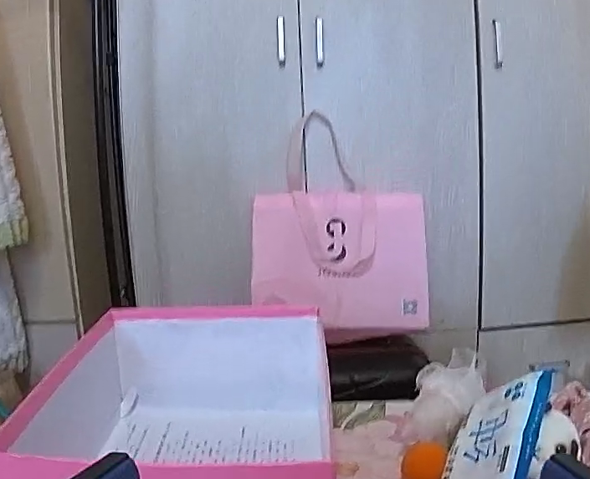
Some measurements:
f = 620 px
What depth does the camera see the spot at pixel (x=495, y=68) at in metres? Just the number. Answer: 1.195
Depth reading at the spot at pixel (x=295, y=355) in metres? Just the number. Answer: 0.586
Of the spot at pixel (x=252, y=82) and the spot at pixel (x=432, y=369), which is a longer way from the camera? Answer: spot at pixel (x=252, y=82)
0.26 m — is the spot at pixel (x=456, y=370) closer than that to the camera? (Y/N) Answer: N
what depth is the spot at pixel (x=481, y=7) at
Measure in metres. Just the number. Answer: 1.172
